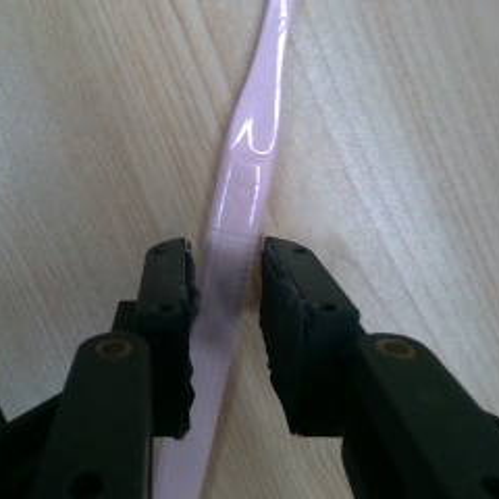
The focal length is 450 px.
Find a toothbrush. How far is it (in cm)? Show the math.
Position in the image: (250, 148)
Edges: (207, 245), (254, 255)
Size in pixels = √((254 - 207)² + (255 - 245)²) = 48 px
True size ≈ 1.2 cm
Depth = focal length × true size / size in pixels = 450 × 1.2 / 48 = 11.2 cm
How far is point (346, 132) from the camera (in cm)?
11.0
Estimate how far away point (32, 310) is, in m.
0.121
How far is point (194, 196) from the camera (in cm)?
11.4
